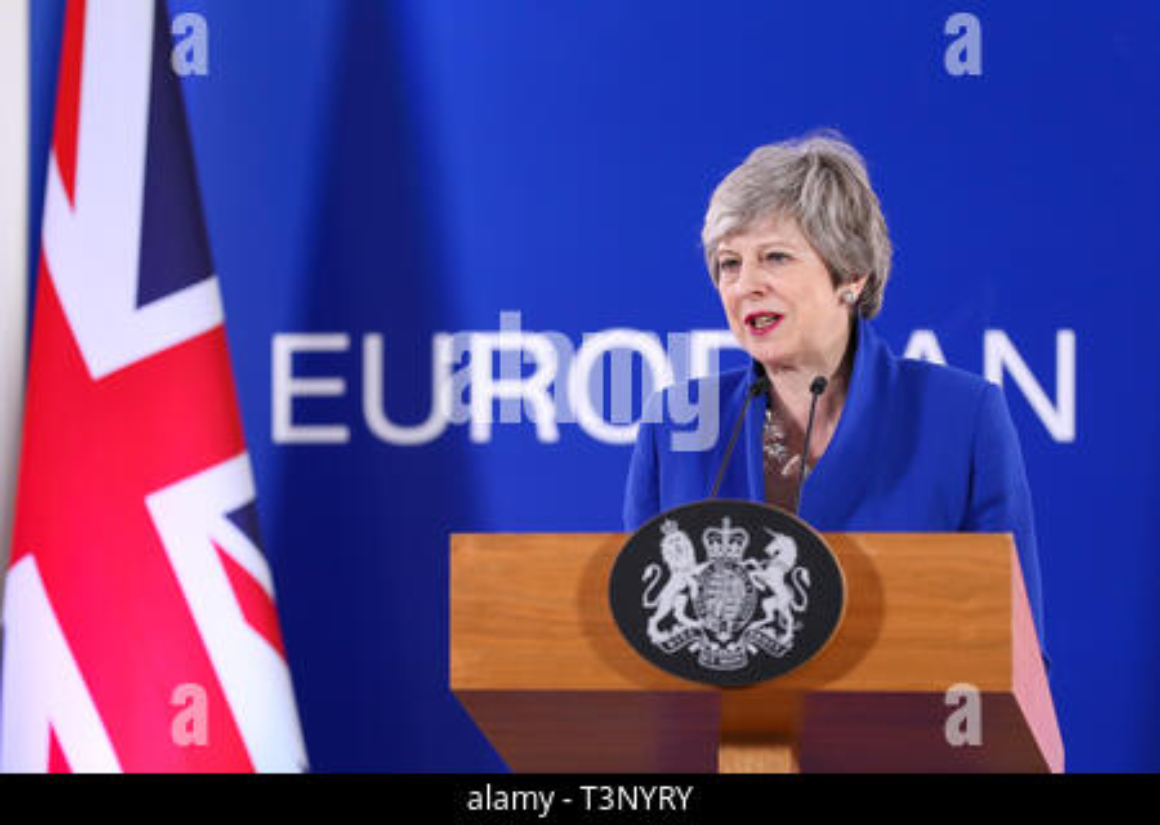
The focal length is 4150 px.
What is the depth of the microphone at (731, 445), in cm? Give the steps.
Opposite edges: (761, 368), (715, 499)
Real size parallel to the image plane ≈ 20.8 cm
Apparent size = √((761 − 715)² + (499 − 368)²) = 139 px
Depth = focal length × real size / apparent size = 4150 × 20.8 / 139 = 621.0 cm
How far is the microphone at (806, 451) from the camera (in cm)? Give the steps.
Opposite edges: (822, 376), (797, 506)
Real size parallel to the image plane ≈ 19.1 cm
Apparent size = √((822 − 797)² + (506 − 376)²) = 132 px
Depth = focal length × real size / apparent size = 4150 × 19.1 / 132 = 600.5 cm
